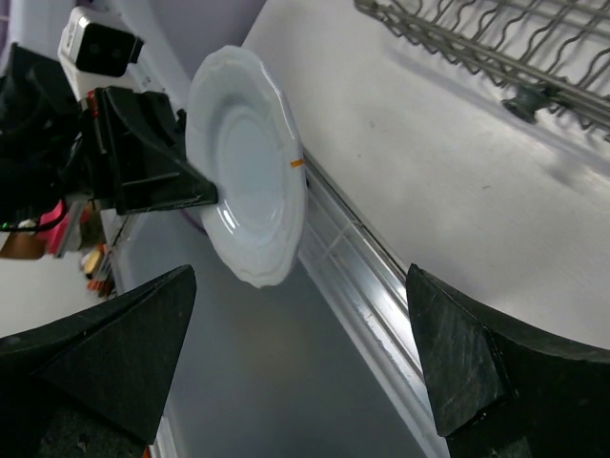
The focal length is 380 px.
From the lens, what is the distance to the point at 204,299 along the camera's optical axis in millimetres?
645

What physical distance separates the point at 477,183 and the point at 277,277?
0.23m

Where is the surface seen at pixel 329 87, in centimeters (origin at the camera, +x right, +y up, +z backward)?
(2.3, 19.4, -52.0)

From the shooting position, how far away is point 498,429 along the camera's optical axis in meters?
0.07

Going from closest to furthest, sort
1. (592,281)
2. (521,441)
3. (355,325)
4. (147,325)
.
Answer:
(521,441) < (147,325) < (592,281) < (355,325)

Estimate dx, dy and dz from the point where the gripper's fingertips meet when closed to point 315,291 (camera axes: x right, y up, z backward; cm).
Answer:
(1.0, -6.2, -32.3)

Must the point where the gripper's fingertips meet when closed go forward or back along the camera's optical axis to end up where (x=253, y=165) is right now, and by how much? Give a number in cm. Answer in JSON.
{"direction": "forward", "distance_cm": 8.3}

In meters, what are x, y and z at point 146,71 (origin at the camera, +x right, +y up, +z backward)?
(-0.204, 0.191, -0.456)

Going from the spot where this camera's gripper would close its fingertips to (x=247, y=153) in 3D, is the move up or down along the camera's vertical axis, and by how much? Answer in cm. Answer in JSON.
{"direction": "up", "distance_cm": 6.5}

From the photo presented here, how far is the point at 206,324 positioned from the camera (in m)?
0.63

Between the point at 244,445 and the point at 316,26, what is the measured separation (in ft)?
2.01

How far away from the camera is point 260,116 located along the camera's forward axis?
208mm

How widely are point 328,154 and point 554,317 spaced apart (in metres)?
0.32

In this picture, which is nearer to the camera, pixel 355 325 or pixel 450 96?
pixel 450 96

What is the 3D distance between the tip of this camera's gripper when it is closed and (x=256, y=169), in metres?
0.10

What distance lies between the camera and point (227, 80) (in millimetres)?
217

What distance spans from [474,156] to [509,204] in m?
0.06

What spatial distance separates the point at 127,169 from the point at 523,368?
0.30 m

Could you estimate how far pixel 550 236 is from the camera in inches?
12.04

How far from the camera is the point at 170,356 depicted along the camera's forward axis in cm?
12.3

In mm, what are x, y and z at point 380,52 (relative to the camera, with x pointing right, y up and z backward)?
(85, 217, -465)

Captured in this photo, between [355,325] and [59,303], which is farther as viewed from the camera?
[59,303]

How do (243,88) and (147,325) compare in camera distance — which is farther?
(243,88)

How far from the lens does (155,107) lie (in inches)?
12.09

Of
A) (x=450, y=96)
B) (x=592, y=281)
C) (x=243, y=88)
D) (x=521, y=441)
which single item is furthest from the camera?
(x=450, y=96)

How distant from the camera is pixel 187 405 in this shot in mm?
631

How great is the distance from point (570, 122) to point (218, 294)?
0.52 m
